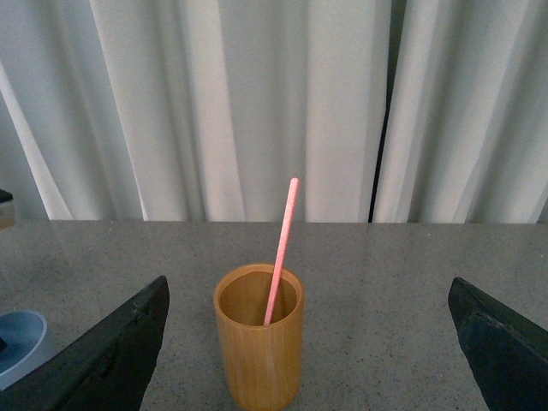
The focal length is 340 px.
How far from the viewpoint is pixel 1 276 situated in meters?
0.531

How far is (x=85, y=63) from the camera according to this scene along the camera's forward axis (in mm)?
570

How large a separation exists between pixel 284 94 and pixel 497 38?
31.4 cm

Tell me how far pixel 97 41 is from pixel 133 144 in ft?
0.524

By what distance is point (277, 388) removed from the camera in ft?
1.042

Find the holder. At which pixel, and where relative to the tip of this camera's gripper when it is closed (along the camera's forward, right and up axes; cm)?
(258, 342), offset (18.0, -2.1, -8.7)

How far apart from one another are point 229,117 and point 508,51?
415 millimetres

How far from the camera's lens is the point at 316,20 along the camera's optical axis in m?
0.479

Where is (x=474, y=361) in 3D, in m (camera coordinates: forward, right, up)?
(0.088, 0.052, -0.040)

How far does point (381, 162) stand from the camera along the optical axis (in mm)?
609

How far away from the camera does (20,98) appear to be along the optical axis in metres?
0.535

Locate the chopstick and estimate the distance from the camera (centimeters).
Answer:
(282, 248), 32.3 centimeters

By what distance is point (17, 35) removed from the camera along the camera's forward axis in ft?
1.629

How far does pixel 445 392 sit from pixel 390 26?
50.0 cm

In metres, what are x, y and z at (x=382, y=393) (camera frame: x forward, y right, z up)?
(0.353, 0.113, -0.192)

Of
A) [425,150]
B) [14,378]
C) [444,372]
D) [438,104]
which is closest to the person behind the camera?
[14,378]

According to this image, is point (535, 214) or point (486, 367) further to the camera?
point (535, 214)

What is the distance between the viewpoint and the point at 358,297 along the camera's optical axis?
1.560 feet

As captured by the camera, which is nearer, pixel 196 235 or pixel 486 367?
pixel 486 367
